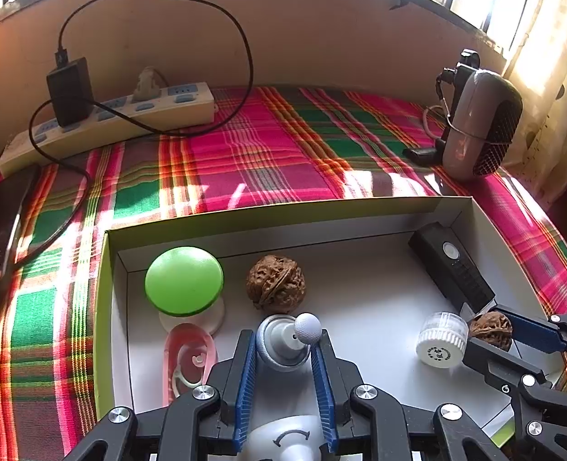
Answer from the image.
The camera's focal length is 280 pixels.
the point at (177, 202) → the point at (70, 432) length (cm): 15
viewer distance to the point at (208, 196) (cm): 19
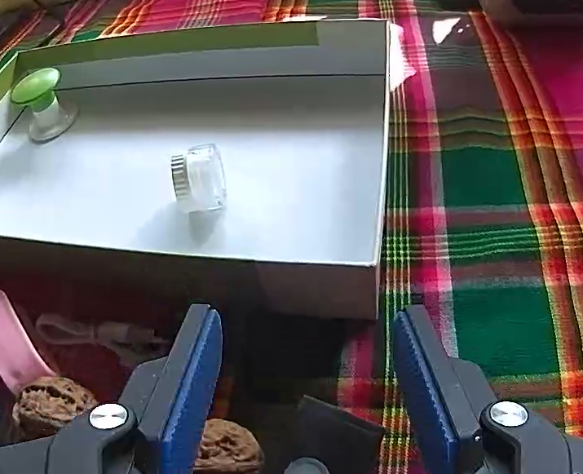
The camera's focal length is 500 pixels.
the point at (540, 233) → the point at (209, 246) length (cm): 13
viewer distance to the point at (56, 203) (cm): 24
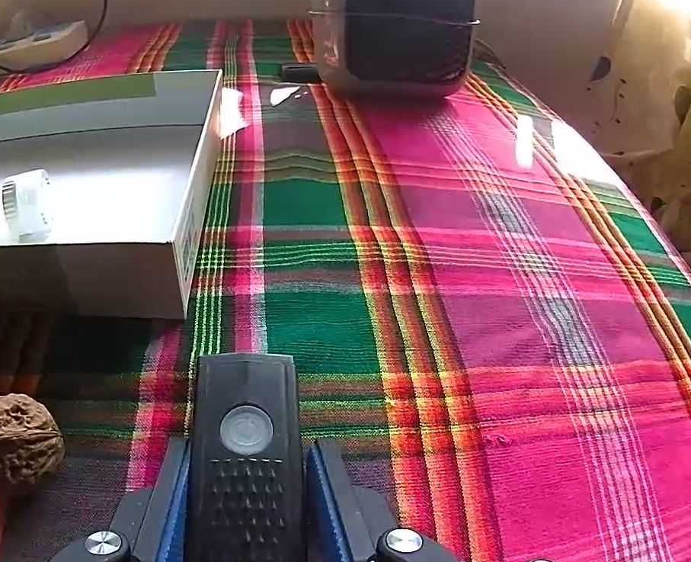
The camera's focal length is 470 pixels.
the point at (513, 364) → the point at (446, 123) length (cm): 20
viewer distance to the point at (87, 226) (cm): 18
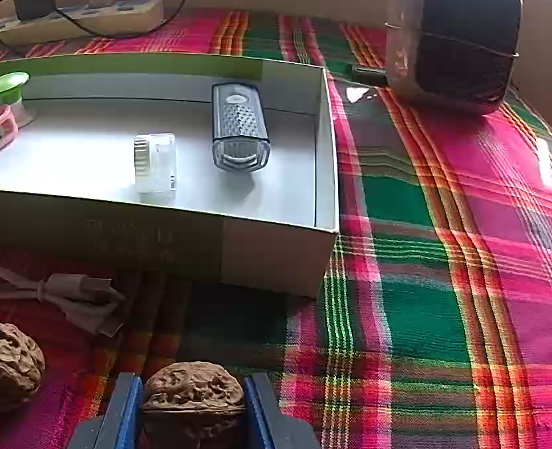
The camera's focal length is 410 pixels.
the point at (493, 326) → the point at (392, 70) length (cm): 22
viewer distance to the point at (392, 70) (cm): 30
